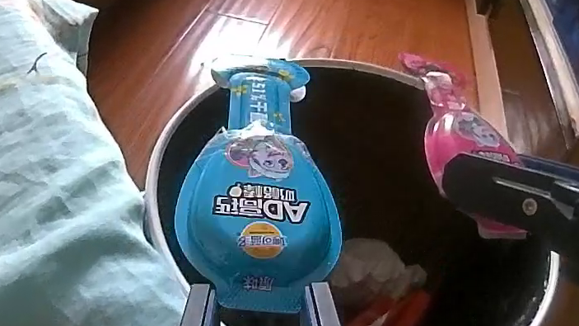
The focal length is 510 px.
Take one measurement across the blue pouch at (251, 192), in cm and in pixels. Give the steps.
Physical size: about 4.3 cm
Opposite edges: (174, 208), (324, 178)
Apparent size = sqrt((324 - 174)^2 + (208 - 178)^2) = 153 px
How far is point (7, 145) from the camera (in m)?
0.198
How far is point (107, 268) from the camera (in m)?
0.162
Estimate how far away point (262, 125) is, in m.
0.161
